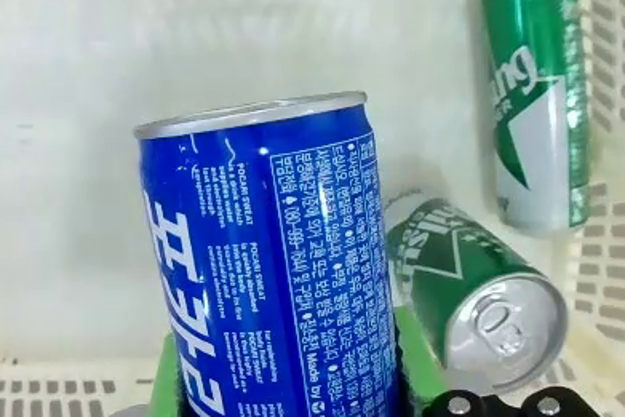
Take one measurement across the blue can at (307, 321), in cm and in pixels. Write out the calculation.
Physical span ≈ 4.4 cm
Endpoints: (177, 342), (390, 308)
Span in pixels = √((390 − 177)² + (342 − 308)²) = 216 px
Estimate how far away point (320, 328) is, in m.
0.10
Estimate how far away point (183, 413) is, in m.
0.12
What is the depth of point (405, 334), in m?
0.13
